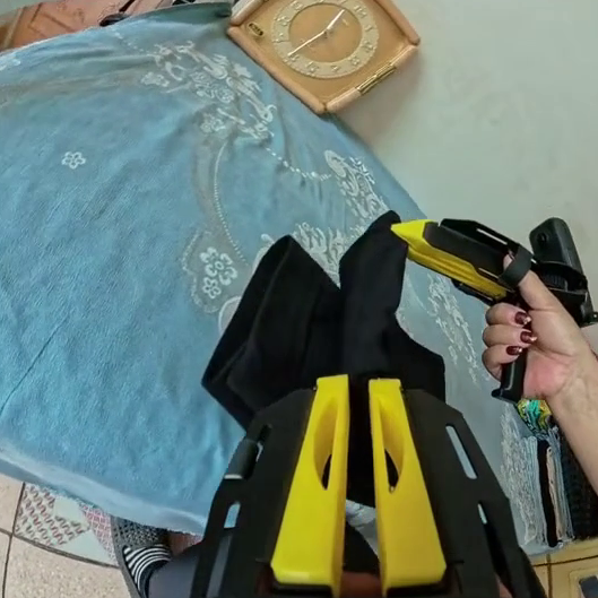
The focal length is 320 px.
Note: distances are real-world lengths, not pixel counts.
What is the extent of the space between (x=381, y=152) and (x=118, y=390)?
98.8 cm

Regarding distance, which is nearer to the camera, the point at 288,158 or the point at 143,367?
the point at 143,367

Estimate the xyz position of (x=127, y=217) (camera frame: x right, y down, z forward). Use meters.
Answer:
(-0.145, -0.075, 0.256)

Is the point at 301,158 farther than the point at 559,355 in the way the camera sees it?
Yes

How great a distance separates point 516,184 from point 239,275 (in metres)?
1.025

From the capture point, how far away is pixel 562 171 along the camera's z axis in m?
0.807

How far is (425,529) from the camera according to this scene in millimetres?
54

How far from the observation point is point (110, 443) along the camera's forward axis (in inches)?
6.55

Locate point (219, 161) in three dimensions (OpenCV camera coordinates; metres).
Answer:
(-0.101, -0.175, 0.391)

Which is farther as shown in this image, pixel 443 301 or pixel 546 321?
pixel 443 301

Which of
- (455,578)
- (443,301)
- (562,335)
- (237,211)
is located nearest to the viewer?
(455,578)

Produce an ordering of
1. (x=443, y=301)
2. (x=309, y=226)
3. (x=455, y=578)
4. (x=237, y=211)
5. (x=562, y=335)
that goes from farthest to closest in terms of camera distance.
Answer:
(x=443, y=301) > (x=309, y=226) > (x=237, y=211) > (x=562, y=335) > (x=455, y=578)

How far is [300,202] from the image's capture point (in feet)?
1.564

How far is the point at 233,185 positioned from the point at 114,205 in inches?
6.30

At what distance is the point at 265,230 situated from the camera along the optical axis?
0.382 meters

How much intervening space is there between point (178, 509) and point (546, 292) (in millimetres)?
328

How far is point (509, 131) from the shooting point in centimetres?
79.4

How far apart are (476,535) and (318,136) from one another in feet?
2.483

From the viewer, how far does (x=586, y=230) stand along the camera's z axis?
2.936 ft

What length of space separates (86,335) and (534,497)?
1140 mm

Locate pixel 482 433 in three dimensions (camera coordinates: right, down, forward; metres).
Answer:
(0.394, 0.274, 0.561)

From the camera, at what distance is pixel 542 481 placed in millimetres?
677

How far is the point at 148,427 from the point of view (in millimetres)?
182
